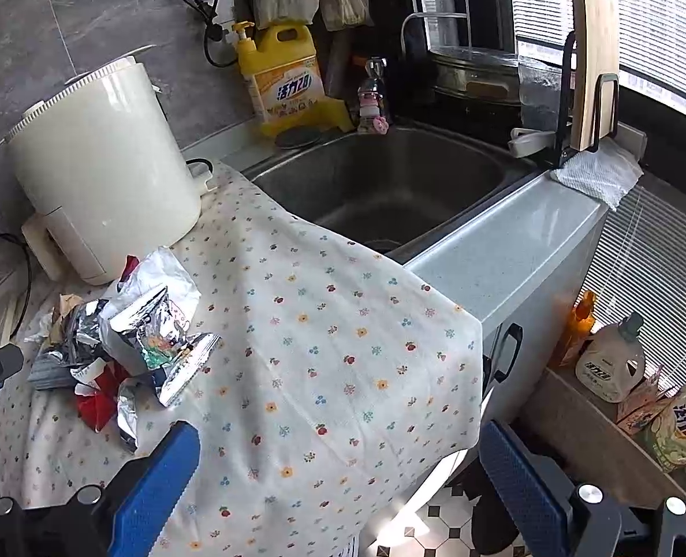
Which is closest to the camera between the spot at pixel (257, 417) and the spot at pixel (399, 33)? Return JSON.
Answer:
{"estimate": "spot at pixel (257, 417)"}
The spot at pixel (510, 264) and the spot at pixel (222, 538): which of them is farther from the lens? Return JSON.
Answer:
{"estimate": "spot at pixel (510, 264)"}
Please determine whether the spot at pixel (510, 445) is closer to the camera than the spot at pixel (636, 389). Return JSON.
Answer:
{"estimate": true}
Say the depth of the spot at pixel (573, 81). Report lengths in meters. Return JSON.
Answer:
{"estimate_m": 0.318}
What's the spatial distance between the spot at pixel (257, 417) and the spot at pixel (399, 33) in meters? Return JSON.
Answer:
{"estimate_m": 0.669}
